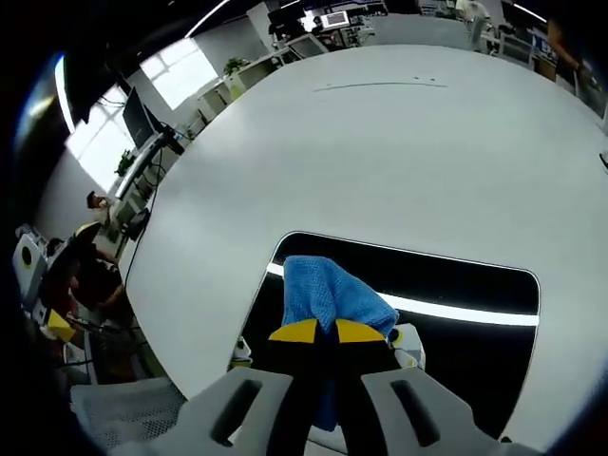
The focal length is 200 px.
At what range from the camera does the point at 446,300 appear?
0.106m

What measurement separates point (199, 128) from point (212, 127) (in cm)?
426.5

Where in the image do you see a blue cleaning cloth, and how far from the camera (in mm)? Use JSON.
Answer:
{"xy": [325, 294], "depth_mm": 111}

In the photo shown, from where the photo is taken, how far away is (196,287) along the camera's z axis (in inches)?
7.83

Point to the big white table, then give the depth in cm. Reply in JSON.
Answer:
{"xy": [380, 152], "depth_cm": 20.3}

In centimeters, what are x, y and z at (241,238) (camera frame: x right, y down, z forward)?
(-8.0, 0.9, 20.8)

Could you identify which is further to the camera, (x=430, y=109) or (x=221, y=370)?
(x=430, y=109)

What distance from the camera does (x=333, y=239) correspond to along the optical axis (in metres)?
0.163

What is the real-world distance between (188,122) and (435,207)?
193.31 inches

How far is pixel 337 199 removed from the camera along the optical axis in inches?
7.41

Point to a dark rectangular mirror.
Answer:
(456, 332)

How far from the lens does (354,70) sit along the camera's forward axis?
0.405m

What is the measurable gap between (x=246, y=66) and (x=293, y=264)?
450.6cm

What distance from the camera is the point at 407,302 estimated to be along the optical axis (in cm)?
11.7

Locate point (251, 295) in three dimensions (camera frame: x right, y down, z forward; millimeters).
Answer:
(-57, 59, 167)

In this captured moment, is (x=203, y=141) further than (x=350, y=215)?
Yes

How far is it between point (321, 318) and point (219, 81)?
5118 mm

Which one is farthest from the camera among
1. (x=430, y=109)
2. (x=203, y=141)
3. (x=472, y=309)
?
(x=203, y=141)

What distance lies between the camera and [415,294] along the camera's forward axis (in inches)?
4.63

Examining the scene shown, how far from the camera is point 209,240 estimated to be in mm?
229
